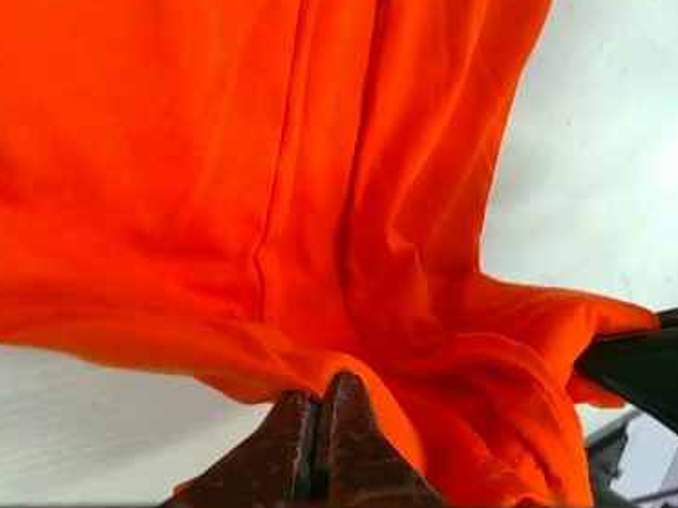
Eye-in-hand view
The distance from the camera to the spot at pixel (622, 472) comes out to 669 mm.
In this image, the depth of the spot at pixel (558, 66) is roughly 336 mm.
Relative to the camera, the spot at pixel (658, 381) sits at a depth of 238 mm.
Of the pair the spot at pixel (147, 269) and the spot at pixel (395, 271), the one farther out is the spot at pixel (395, 271).
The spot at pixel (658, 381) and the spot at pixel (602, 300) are 33 mm apart.
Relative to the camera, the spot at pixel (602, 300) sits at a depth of 242 mm.
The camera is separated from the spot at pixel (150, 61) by 192 mm.
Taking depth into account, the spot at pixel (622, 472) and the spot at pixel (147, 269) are 598 mm apart.
